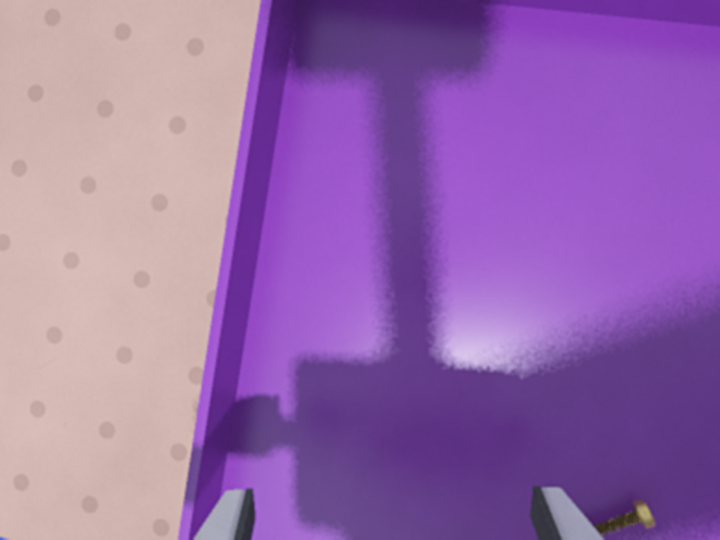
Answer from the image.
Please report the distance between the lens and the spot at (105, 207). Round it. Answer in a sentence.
The image puts the spot at (105, 207) at a depth of 20 cm.

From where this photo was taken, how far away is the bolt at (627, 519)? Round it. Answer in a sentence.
The distance from the camera to the bolt at (627, 519) is 17 cm.

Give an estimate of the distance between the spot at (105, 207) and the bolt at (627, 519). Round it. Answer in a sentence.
A string stretched from the spot at (105, 207) to the bolt at (627, 519) would measure 19 cm.

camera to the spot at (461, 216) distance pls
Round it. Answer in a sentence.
The estimated depth of the spot at (461, 216) from the camera is 18 cm.

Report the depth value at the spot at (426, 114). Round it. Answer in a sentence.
The spot at (426, 114) sits 18 cm from the camera.

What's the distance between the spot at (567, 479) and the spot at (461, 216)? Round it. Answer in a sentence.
The Euclidean distance from the spot at (567, 479) to the spot at (461, 216) measures 8 cm.

